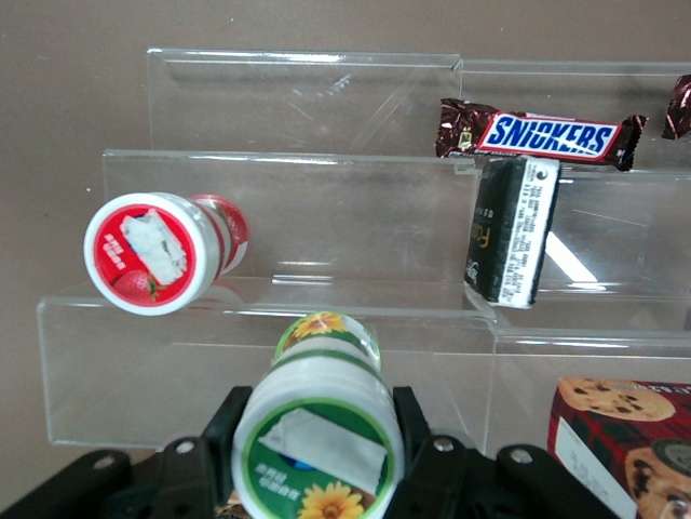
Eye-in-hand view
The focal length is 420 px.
the spot at pixel <484, 284> depth from viewpoint	22cm.
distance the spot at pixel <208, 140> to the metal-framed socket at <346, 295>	No metal-framed socket in view.
green gum position in the image	<319, 427>
